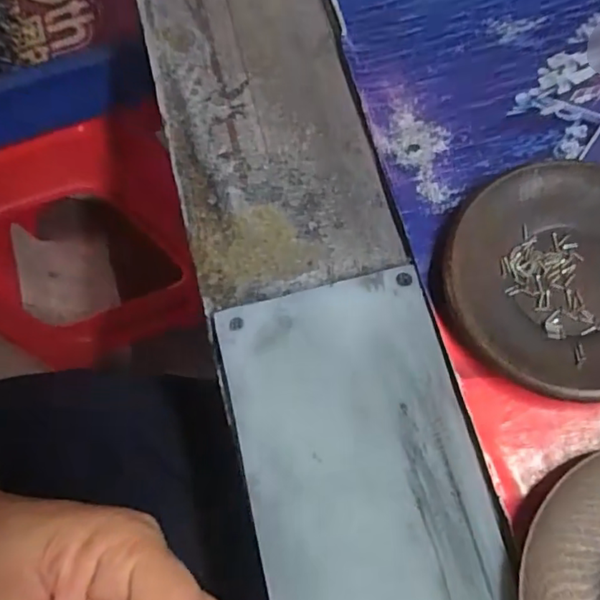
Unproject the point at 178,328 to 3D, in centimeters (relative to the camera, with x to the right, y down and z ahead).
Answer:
(-16.0, 4.2, 83.6)

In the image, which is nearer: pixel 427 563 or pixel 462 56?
pixel 427 563

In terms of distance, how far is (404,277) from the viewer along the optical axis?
258 mm

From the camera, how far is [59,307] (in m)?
1.049

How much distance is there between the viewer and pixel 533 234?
0.832 ft

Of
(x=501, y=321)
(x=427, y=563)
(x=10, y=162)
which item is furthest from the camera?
(x=10, y=162)

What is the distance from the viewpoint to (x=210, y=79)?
32.7 cm

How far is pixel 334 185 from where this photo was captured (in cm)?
29.0

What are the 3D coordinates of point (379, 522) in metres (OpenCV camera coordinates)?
(0.033, 0.089, 0.222)

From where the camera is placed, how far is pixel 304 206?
0.290 m

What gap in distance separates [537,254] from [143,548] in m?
0.199

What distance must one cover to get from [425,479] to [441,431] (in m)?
0.021

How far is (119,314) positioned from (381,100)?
0.623 m

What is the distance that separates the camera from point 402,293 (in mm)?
254

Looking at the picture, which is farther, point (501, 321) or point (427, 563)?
point (501, 321)

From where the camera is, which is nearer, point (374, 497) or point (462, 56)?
point (374, 497)

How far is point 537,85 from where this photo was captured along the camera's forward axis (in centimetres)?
29.0

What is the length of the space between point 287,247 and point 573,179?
142 millimetres

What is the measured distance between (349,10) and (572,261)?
0.631 feet

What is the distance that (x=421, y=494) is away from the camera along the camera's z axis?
8.79 inches

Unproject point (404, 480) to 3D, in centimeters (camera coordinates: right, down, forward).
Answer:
(4.4, 7.4, 22.6)

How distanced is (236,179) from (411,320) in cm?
12.0

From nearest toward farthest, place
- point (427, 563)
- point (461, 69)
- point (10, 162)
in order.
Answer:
1. point (427, 563)
2. point (461, 69)
3. point (10, 162)
